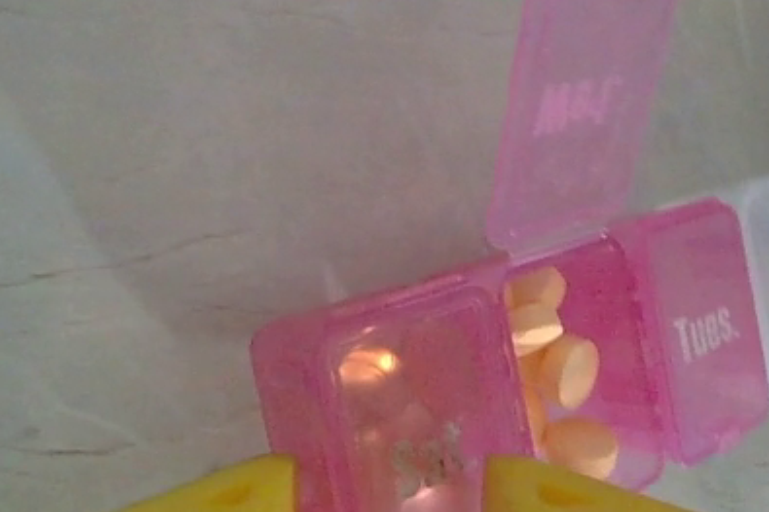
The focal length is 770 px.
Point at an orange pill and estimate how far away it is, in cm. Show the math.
Position in the image: (581, 446)
Endpoints: (546, 433), (616, 457)
Span in the image = sqrt((616 - 546)^2 + (457 - 433)^2) = 74 px
Actual span: about 1.1 cm
Depth = focal length * actual span / span in the image = 770 * 1.1 / 74 = 11.4 cm
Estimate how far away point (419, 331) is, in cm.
9.9
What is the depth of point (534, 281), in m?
0.11
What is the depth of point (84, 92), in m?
0.10
